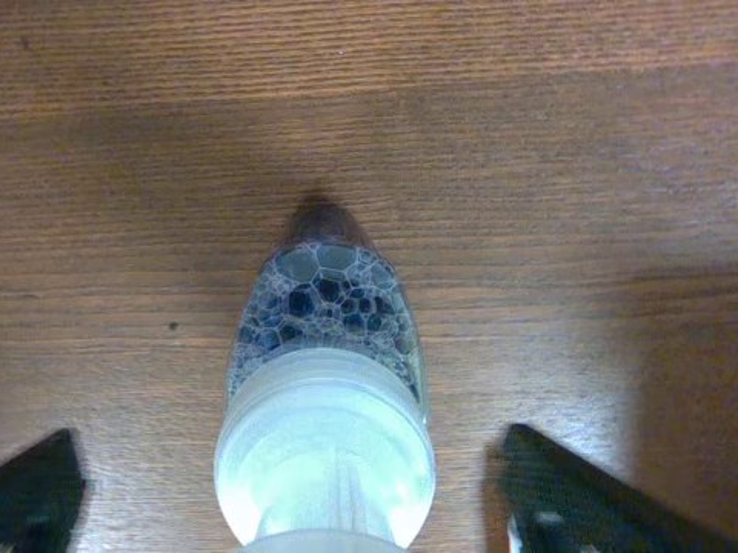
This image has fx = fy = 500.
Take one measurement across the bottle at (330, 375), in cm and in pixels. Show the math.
Real size ~ 4.4 cm
Opposite edges: (228, 375), (423, 375)
Size in the image = 423 - 228 = 195 px
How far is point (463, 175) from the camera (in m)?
0.200
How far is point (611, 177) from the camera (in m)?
0.197
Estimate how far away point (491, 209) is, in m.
0.202
